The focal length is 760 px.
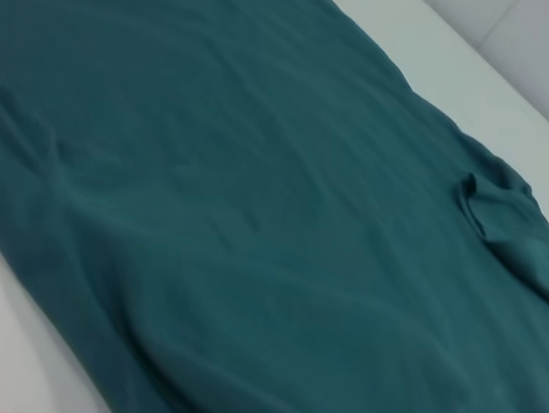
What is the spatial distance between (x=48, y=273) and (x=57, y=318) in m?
0.017

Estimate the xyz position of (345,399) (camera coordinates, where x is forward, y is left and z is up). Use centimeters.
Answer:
(29.4, -2.7, -7.5)

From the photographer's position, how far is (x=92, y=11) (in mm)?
446

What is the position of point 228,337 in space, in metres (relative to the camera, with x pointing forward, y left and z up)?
(0.282, 0.017, -0.048)

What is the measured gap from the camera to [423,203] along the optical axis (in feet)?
1.656

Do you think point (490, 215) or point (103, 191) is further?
point (490, 215)

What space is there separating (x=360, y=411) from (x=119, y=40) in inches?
10.00

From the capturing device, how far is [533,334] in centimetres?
44.6

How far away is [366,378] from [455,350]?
0.277 ft

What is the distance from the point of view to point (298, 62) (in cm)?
58.5

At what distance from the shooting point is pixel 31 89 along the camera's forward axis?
344 mm

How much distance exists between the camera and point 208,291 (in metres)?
0.295

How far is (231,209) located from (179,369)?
11.5 cm

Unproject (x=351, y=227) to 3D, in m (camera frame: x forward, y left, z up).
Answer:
(0.419, -0.042, -0.012)

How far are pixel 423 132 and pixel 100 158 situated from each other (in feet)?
1.148

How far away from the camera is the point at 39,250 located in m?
0.271

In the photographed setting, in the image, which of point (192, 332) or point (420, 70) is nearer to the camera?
point (192, 332)

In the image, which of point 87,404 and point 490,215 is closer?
point 87,404

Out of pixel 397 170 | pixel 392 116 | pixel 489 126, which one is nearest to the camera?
pixel 397 170

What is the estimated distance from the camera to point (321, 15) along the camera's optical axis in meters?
0.715

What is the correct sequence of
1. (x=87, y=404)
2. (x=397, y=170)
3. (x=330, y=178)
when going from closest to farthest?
(x=87, y=404), (x=330, y=178), (x=397, y=170)

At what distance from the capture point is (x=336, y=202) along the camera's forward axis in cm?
43.1

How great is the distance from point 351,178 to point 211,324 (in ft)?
0.692
